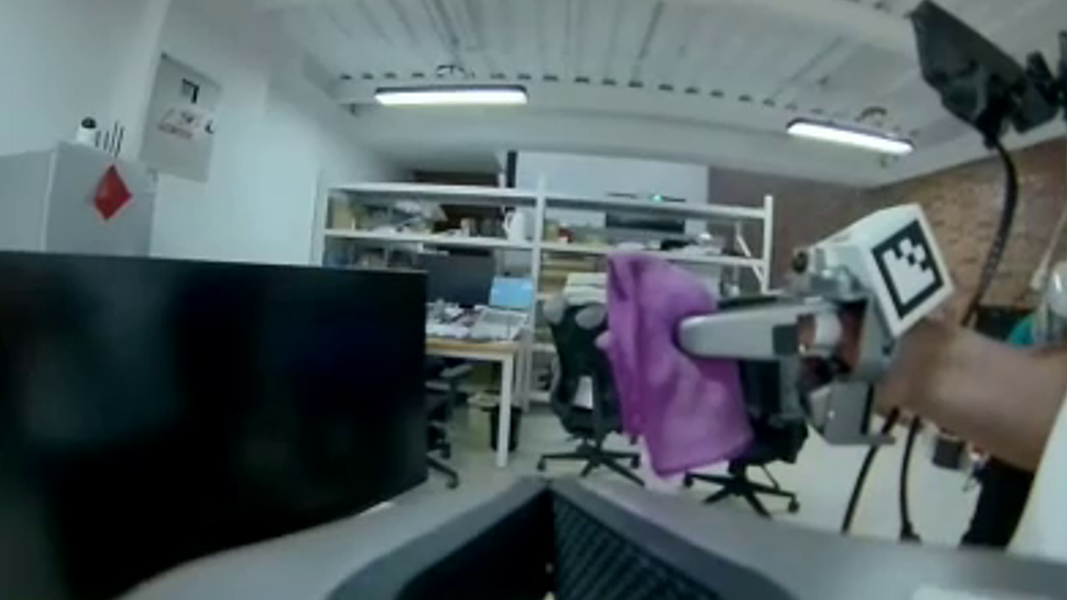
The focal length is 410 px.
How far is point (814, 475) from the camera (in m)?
2.02
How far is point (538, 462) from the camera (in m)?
2.21
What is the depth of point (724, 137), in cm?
328.1
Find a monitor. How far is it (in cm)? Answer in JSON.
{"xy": [170, 402], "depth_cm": 31.3}
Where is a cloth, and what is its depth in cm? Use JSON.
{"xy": [664, 361], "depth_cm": 22.7}
